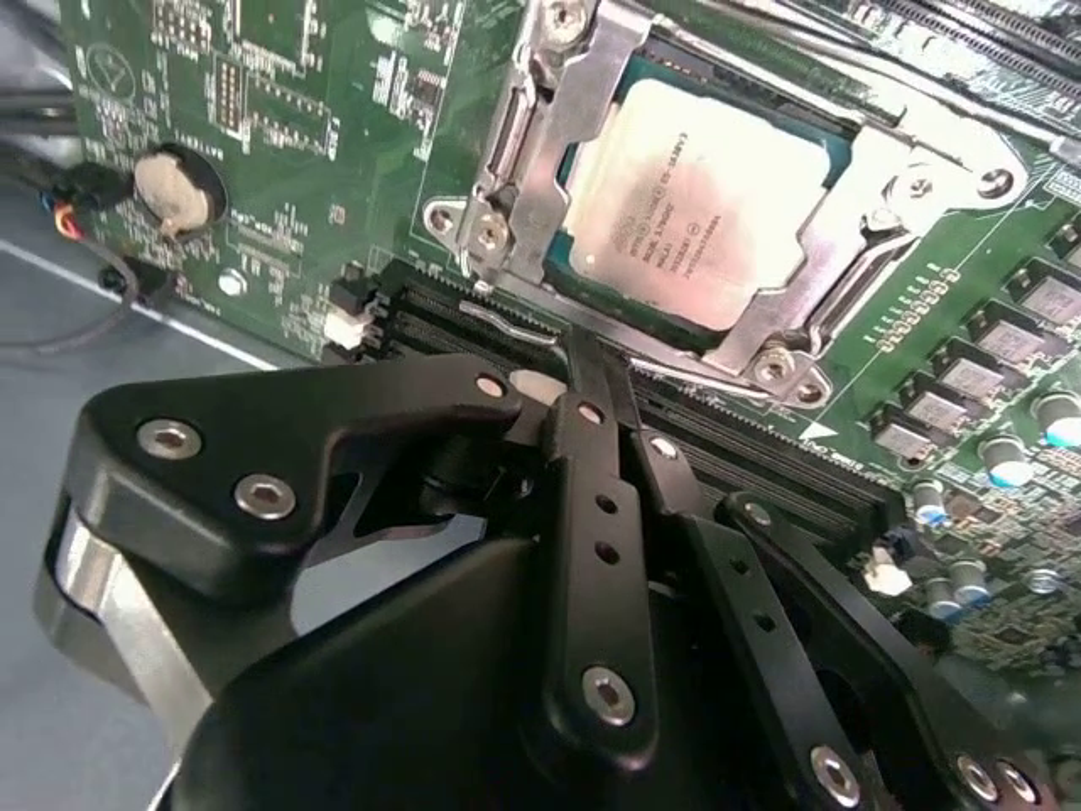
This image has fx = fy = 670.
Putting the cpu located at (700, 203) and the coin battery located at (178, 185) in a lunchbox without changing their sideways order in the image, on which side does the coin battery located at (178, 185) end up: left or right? left
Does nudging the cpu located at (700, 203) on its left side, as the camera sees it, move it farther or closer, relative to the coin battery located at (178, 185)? farther
